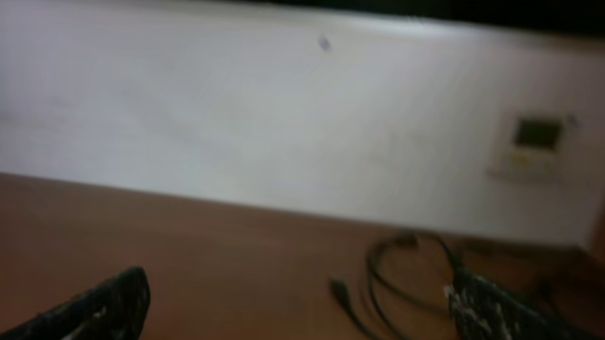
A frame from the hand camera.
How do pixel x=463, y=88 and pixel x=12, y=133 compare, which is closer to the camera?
pixel x=463, y=88
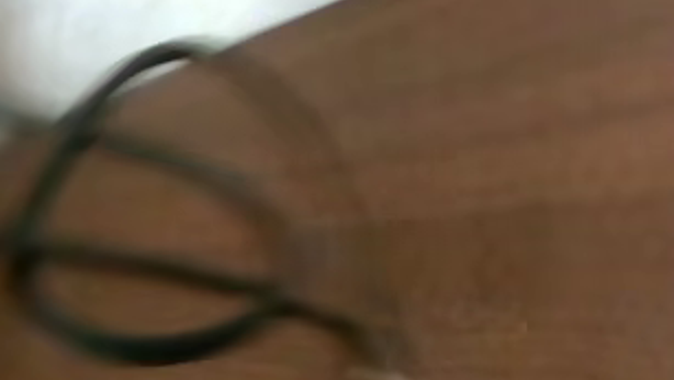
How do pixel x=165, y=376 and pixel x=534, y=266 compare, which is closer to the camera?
pixel x=534, y=266
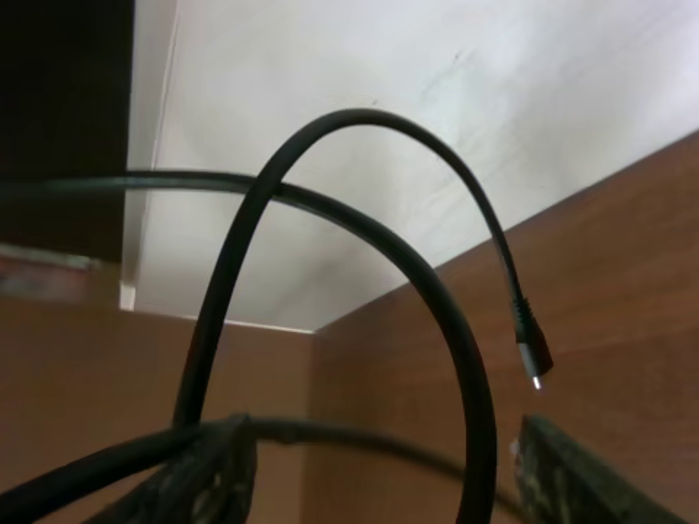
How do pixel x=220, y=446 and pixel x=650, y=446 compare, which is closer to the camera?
pixel x=220, y=446
